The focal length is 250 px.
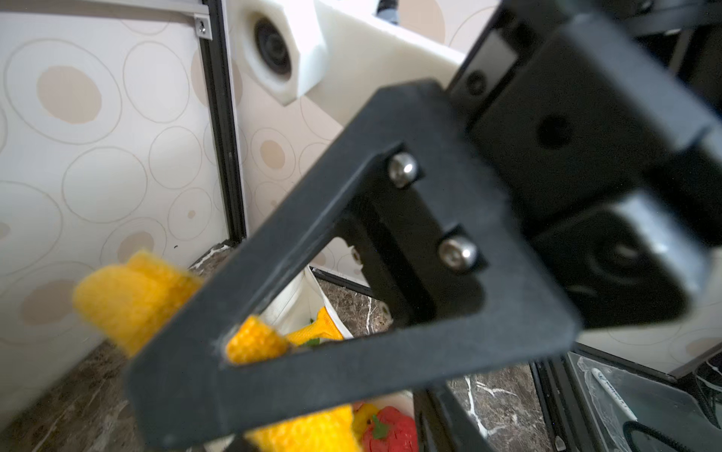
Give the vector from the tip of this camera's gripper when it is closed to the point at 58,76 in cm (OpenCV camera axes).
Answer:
(-33.3, -20.7, 18.6)

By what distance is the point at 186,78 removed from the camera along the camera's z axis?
419 mm

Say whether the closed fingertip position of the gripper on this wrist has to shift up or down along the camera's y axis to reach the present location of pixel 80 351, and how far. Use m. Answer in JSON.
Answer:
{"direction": "down", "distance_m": 0.123}

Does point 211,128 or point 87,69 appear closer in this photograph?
point 87,69

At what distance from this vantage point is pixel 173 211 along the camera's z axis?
0.47m

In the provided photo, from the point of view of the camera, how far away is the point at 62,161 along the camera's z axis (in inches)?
11.97

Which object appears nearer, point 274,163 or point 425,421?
point 425,421

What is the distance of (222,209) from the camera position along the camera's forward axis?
1.944ft

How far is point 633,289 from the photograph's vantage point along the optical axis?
0.04 meters

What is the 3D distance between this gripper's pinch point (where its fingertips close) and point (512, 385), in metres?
0.50

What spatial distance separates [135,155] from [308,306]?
0.36m

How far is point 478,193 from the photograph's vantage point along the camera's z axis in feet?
0.18

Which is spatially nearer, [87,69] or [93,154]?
[87,69]

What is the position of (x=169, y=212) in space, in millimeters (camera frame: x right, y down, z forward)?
(-346, -24, 464)

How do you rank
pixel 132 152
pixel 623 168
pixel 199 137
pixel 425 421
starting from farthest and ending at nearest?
1. pixel 199 137
2. pixel 132 152
3. pixel 425 421
4. pixel 623 168

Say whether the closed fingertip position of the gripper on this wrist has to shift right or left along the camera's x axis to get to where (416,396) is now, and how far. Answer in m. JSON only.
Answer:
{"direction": "right", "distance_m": 0.021}

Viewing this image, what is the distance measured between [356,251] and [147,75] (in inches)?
18.13

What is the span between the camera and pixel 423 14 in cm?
34.2

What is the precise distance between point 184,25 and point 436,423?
0.56 m

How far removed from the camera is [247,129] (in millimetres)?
515

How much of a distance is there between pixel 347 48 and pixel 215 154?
0.53m

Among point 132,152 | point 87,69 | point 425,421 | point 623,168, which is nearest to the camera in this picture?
point 623,168

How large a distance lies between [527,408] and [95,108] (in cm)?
75.5

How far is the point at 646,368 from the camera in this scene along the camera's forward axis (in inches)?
20.15

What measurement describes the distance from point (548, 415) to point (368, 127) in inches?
22.49

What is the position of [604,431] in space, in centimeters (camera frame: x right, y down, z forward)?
(40.0, 31.0, 40.7)

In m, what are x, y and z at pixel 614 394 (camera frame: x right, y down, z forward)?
(0.463, 0.283, 0.453)
